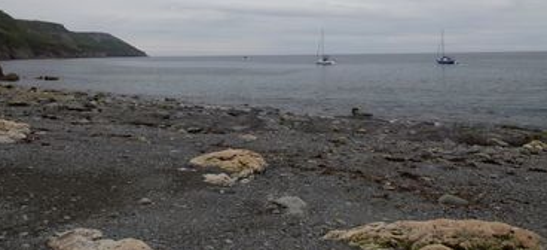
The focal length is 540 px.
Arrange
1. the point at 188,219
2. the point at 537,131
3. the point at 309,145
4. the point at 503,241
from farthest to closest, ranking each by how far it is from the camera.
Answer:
the point at 537,131 > the point at 309,145 > the point at 188,219 > the point at 503,241

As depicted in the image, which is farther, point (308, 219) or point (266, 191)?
point (266, 191)

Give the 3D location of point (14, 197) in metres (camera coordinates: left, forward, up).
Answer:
(5.27, 11.58, -1.47)

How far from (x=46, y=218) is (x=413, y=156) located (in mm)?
13273

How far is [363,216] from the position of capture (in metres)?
11.3

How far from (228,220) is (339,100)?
4368 centimetres

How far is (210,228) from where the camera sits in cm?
1013

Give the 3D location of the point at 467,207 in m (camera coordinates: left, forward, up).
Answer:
(-4.53, 12.34, -1.93)

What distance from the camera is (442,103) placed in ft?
159

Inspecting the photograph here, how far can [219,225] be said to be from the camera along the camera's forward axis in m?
10.3

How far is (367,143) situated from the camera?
23.9 metres

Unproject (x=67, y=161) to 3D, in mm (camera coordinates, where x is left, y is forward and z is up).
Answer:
(5435, 14918, -964)

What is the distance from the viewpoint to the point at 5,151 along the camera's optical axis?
608 inches

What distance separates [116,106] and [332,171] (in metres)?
26.9

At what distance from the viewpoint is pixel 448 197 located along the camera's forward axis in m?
12.9

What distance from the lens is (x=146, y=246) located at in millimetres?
8295

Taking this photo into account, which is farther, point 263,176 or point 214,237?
point 263,176

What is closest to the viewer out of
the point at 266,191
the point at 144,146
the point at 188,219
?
the point at 188,219

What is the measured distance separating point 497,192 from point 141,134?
14309mm

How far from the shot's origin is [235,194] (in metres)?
12.5

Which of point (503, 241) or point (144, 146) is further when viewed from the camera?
point (144, 146)

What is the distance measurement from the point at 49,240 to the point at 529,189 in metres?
11.9

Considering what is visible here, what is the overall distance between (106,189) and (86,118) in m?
17.7
